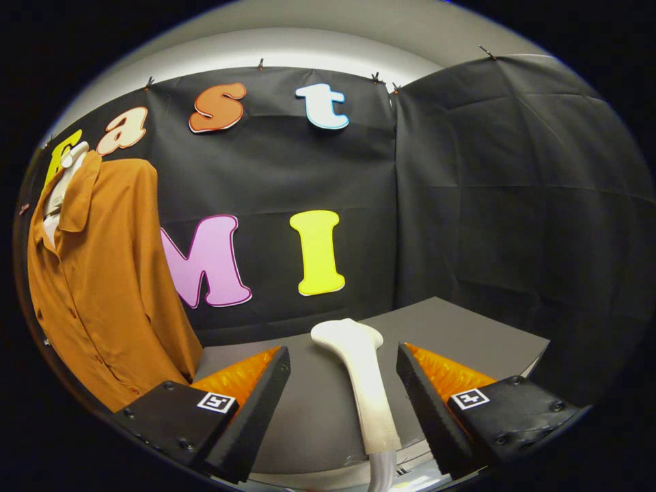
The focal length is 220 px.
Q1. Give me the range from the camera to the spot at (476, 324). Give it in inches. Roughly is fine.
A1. ~12in

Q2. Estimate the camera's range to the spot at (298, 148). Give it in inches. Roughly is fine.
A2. ~29in

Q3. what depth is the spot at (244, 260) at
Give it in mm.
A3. ~673mm

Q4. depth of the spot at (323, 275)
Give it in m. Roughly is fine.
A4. ~0.81m

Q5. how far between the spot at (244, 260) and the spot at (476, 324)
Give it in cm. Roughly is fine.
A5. ~65cm

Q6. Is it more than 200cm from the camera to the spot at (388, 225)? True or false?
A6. false

